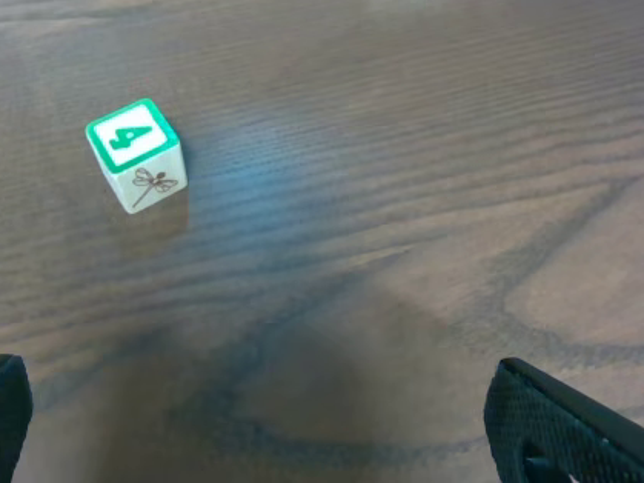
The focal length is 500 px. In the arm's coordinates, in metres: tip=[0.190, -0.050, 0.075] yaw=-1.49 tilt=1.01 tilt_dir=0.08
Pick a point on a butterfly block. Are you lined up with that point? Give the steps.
Butterfly block: pixel (132, 137)
Going straight down, the gripper lands at: (251, 439)
Gap right in the image ~ -0.048 m
Gap up in the image ~ 0.105 m
Image right, in the arm's axes = (cos(yaw), sin(yaw)) = (cos(-1.49), sin(-1.49)) = (0.081, -0.997)
Image up, in the arm's axes = (-sin(yaw), cos(yaw)) = (0.997, 0.081)
Move = gap right * image right + gap up * image up = -0.048 * (0.081, -0.997) + 0.105 * (0.997, 0.081) = (0.101, 0.056) m
Goal = tip + move = (0.190, -0.050) + (0.101, 0.056) = (0.291, 0.006) m
Distance to move = sqrt(0.101**2 + 0.056**2) = 0.115 m
Lined up (within 0.02 m)? 0.115 >= 0.02, so no
